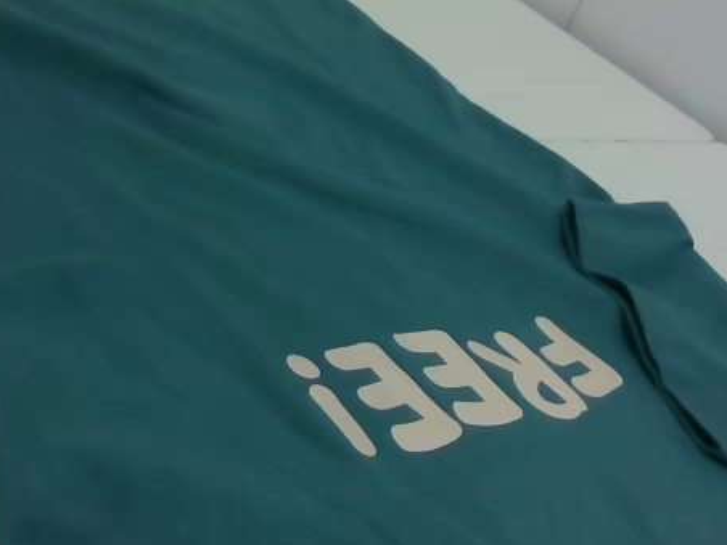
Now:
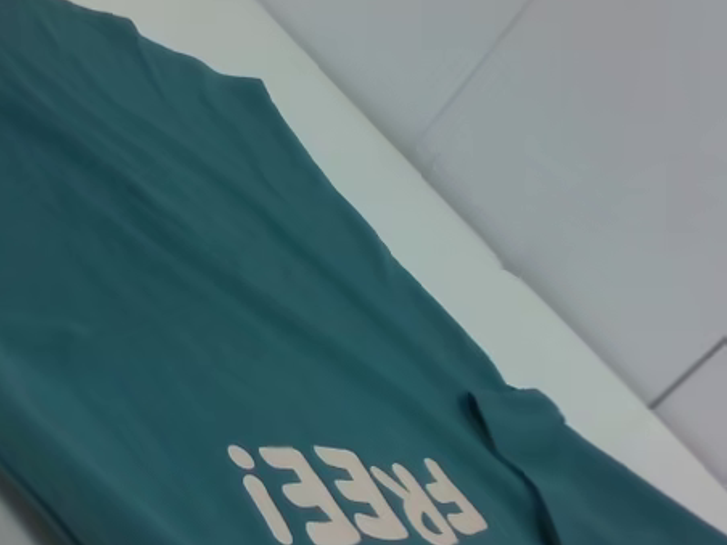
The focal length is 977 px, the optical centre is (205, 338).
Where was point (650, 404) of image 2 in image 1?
out of view
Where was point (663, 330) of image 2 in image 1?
out of view
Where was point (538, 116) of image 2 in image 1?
out of view
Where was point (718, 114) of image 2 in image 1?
out of view
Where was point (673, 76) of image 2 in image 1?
out of view
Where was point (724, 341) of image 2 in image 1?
out of view
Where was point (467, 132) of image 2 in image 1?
out of view
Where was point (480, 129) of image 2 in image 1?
out of view
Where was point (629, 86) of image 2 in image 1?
out of view
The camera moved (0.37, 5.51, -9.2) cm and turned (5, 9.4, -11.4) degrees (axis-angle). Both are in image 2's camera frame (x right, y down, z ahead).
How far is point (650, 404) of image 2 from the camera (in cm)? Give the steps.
Same point in image 1: out of view, so can't triangulate
Depth by eye ≈ 91.7 cm
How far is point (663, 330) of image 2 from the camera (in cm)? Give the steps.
Same point in image 1: out of view, so can't triangulate
Depth by eye ≈ 91.4 cm
